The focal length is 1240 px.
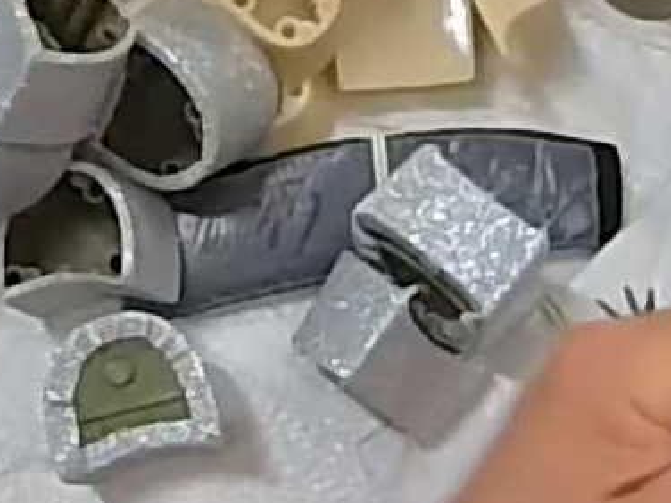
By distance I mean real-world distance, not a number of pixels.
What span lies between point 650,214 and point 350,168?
0.09m

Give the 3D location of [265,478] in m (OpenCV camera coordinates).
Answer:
(-0.022, 0.071, 0.380)

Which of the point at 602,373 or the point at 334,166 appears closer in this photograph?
the point at 602,373

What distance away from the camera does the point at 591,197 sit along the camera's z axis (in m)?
0.39

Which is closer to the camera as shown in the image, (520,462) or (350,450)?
(520,462)

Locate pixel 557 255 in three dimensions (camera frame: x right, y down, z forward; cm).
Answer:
(6.8, 0.2, 38.6)

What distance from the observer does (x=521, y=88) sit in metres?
0.41

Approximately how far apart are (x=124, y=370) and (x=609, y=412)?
16.9 cm

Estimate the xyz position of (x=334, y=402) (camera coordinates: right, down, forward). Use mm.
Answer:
(0, 47, 386)

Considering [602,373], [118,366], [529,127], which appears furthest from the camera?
[529,127]

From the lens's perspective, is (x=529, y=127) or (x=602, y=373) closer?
(x=602, y=373)

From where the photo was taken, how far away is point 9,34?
0.32 meters

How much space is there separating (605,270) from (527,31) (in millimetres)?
83

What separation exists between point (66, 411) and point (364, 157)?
0.12m

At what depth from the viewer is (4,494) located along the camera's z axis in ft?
1.24

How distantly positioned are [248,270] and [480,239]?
0.258 ft

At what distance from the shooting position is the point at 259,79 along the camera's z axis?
0.36 m

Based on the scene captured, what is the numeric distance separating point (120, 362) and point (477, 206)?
11.2 cm

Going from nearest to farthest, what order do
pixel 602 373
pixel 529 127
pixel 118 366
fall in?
pixel 602 373 → pixel 118 366 → pixel 529 127

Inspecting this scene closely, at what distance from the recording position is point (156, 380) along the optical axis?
360mm

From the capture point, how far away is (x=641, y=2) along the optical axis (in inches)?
15.74

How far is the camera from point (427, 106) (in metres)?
0.41

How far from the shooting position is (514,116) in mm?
403
